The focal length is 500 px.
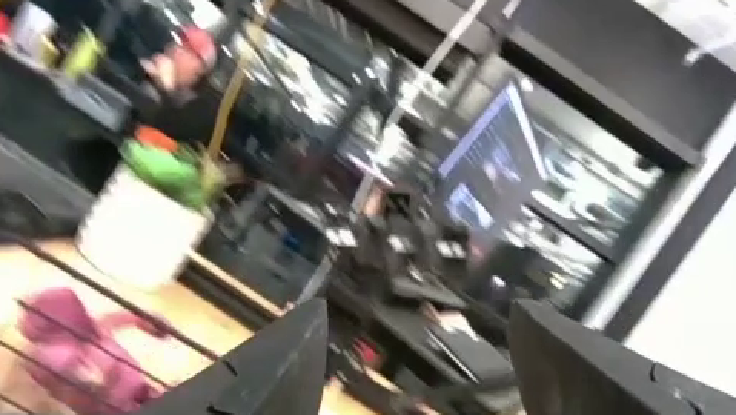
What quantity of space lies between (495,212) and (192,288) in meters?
0.895

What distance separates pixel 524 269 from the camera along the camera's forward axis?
3078 mm

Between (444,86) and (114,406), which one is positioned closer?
(114,406)

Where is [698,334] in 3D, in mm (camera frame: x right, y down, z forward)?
(1956, 750, 2885)

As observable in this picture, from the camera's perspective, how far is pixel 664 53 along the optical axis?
2.705m

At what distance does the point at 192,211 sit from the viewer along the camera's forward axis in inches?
26.97

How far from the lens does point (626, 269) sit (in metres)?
2.887

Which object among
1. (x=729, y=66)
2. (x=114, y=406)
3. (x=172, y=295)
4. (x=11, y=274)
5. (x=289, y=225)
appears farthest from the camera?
(x=729, y=66)

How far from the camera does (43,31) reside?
2614 mm

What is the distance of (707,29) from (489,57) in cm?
110.2

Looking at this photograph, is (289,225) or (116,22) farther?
(116,22)

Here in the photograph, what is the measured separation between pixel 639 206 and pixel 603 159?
35.0 cm

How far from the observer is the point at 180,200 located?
698mm

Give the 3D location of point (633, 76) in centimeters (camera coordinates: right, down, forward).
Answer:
(143.1, -70.5, 271.3)

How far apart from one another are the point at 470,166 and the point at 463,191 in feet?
0.251

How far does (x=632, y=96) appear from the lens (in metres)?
2.713

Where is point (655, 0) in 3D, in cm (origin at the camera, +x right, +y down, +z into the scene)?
(150.2, -107.8, 265.4)

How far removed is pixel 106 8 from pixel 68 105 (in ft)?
3.078

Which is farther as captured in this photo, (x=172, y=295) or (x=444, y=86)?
(x=444, y=86)

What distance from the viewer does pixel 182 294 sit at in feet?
2.460

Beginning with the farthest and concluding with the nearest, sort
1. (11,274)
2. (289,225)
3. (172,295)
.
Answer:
1. (289,225)
2. (172,295)
3. (11,274)

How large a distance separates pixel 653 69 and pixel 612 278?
118.5 centimetres

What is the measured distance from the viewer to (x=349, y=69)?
9.824ft
